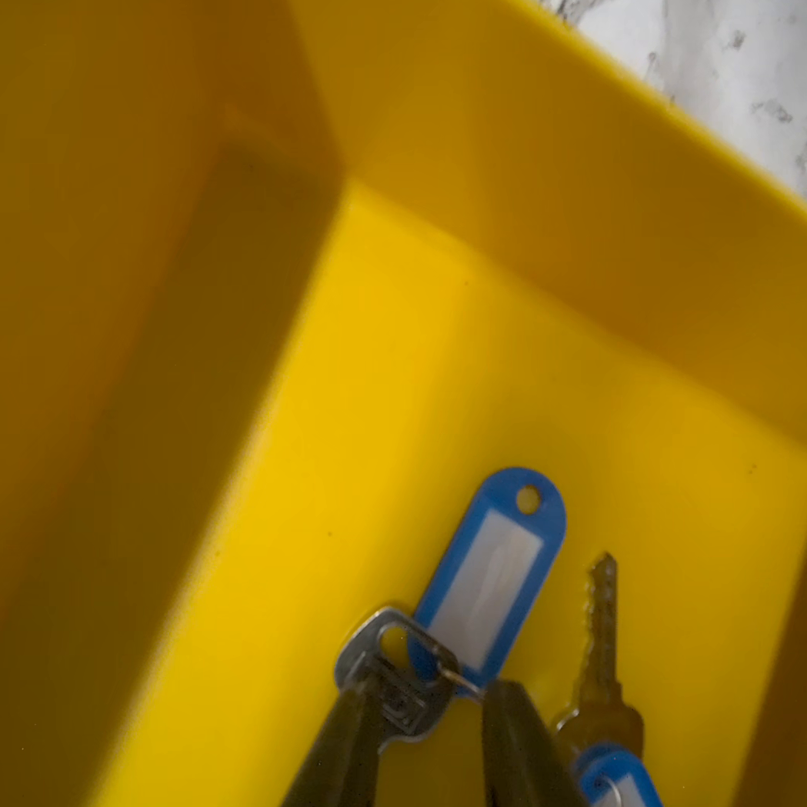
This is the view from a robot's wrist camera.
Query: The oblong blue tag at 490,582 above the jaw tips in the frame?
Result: Yes.
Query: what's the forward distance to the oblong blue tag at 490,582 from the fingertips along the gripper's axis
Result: 2.4 centimeters.
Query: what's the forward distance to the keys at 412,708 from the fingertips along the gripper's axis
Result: 0.9 centimeters.
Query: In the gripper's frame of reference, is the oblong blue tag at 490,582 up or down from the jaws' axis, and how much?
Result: I'd say 0.9 centimeters up.
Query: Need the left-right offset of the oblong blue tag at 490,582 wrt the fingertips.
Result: Just about 1.5 centimeters to the right.
